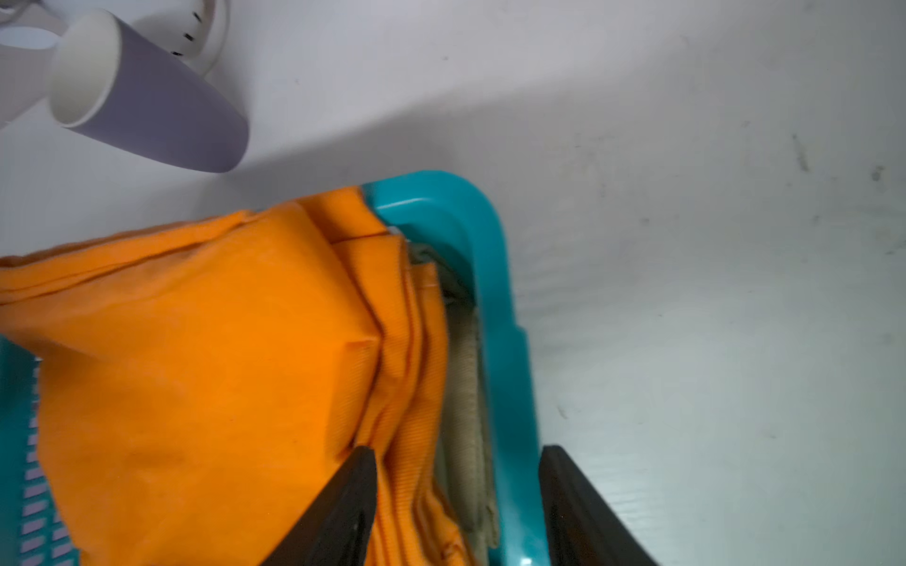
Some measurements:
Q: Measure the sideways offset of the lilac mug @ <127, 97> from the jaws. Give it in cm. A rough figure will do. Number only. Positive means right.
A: -21
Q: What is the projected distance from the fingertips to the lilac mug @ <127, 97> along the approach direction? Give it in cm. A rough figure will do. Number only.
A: 17
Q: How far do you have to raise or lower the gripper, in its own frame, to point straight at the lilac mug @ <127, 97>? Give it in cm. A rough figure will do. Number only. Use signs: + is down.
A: -10
